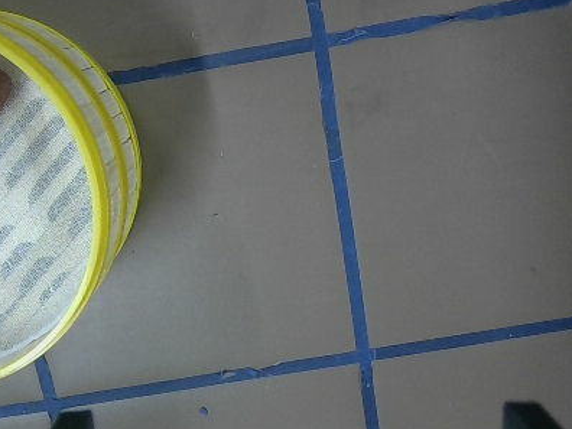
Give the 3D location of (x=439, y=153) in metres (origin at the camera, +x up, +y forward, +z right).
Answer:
(0.043, 0.482, 0.109)

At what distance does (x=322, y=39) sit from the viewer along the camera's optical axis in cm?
45.8

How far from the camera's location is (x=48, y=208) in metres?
0.402

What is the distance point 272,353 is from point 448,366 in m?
0.135

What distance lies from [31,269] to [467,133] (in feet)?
1.009

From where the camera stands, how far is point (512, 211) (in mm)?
497

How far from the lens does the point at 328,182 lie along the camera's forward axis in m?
0.484

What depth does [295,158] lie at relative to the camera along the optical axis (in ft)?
1.568

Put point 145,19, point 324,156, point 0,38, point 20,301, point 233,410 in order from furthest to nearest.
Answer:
point 233,410 → point 324,156 → point 145,19 → point 20,301 → point 0,38

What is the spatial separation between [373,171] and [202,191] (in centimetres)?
12.3

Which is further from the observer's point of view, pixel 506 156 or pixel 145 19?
pixel 506 156

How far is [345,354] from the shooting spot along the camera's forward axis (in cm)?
51.8

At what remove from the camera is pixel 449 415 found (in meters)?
0.535

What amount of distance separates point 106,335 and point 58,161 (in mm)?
162

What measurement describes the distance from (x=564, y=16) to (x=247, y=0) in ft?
0.706

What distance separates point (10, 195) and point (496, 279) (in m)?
0.346

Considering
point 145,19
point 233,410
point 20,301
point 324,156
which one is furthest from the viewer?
point 233,410

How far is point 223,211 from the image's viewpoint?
0.485 m

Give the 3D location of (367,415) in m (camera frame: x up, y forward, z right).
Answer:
(-0.155, 0.531, 0.062)

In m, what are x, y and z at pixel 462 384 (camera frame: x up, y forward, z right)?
(-0.130, 0.530, 0.135)

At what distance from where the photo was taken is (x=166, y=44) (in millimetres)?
452

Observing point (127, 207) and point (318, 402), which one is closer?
point (127, 207)

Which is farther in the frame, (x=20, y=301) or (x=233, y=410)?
(x=233, y=410)
